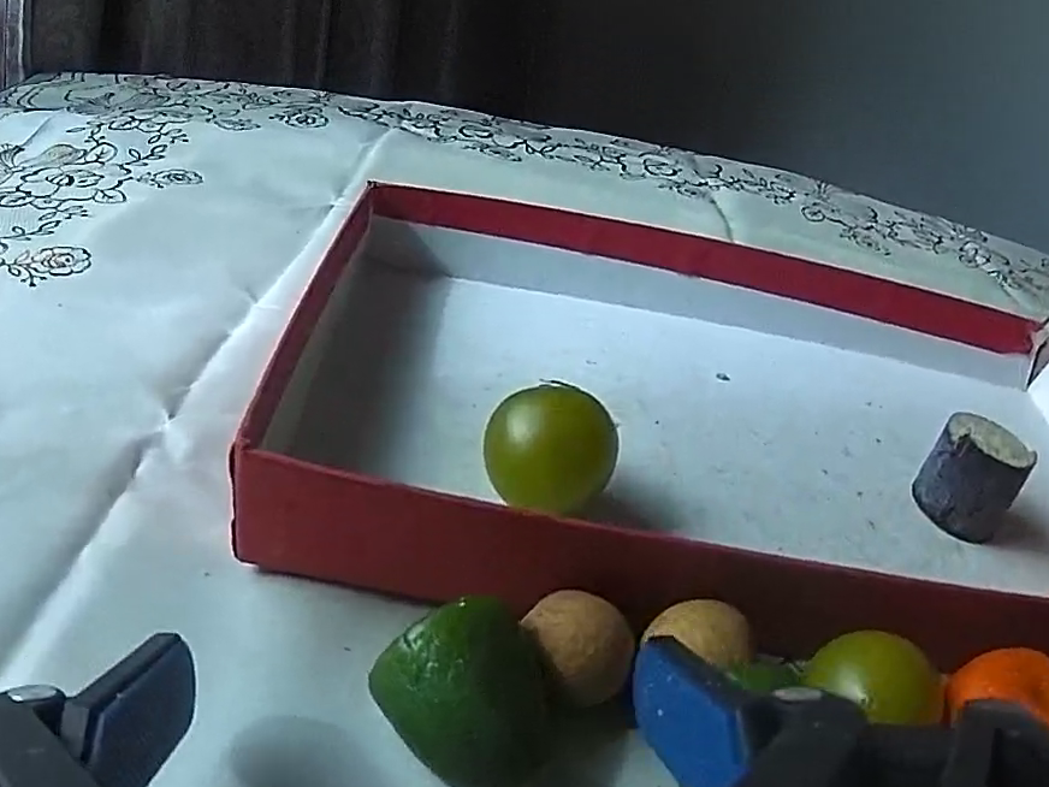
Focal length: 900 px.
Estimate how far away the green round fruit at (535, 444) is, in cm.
22.8
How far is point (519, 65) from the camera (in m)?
1.253
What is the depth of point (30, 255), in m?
0.330
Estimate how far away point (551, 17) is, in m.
1.197
